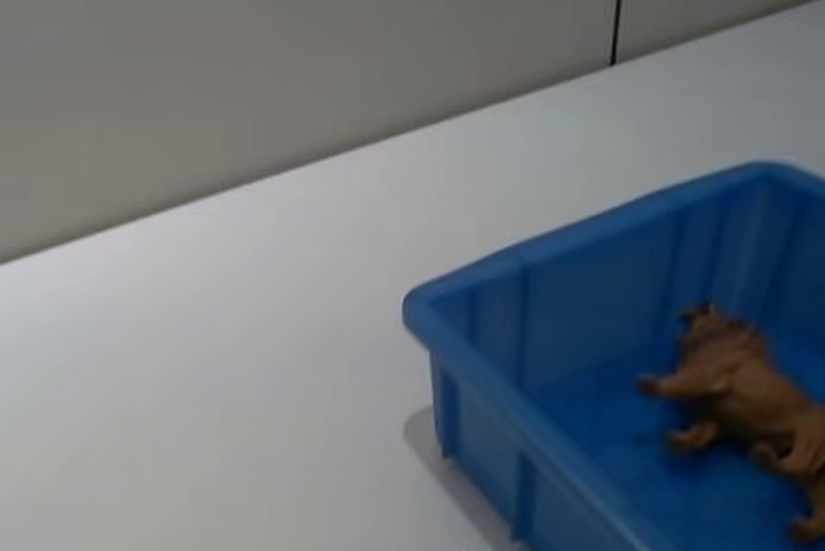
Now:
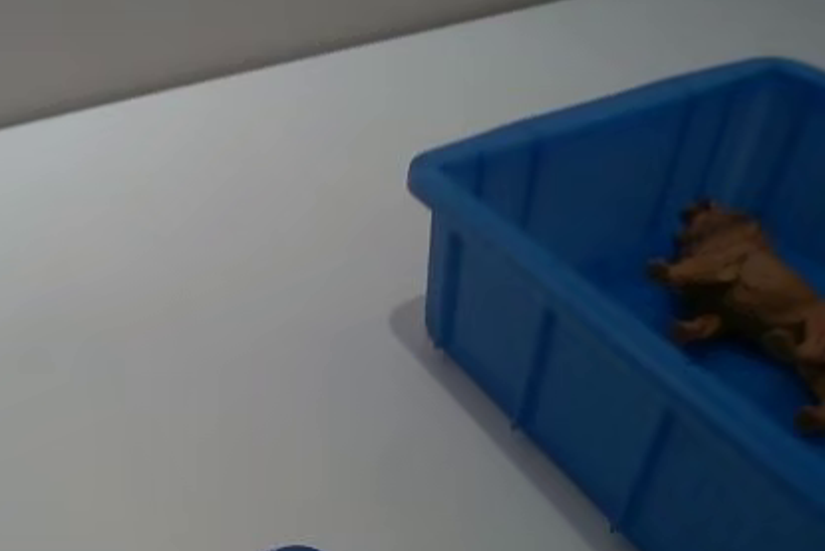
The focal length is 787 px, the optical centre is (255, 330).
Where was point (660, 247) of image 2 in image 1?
[663, 348]
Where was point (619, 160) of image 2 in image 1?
[612, 274]
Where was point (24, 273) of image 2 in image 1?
[75, 387]
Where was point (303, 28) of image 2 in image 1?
[334, 121]
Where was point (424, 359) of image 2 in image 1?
[434, 467]
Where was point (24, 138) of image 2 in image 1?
[78, 247]
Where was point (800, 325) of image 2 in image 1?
[789, 435]
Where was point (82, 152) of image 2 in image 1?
[129, 259]
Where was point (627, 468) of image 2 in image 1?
out of view
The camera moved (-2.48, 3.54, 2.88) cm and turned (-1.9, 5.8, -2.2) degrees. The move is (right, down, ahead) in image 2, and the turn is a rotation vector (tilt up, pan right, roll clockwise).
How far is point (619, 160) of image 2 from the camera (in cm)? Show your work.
Match in image 1: (612, 274)
Lens distortion: small
Corrected for the turn = (612, 274) rotated by (1.9, -5.8, 2.2) degrees = (523, 262)
Shift in y = 262 − 160 = 102 px
Pixels from centre = 262 − 330 = -68 px
Depth = (focal length × move down − pixels from centre × move ahead) / shift = (787 × 3.54 − (-68) × 2.88) / 102 = (2785.98 − (-195.84)) / 102 = 2981.82 / 102 = 29.2 cm
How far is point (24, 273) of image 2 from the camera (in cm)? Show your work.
Match in image 1: (75, 387)
Lens distortion: small
Corrected for the turn = (75, 387) rotated by (1.9, -5.8, 2.2) degrees = (-12, 353)
Shift in y = 353 − 273 = 80 px
Pixels from centre = 353 − 330 = 23 px
Depth = (focal length × move down − pixels from centre × move ahead) / shift = (787 × 3.54 − 23 × 2.88) / 80 = (2785.98 − 66.24) / 80 = 2719.74 / 80 = 34.0 cm
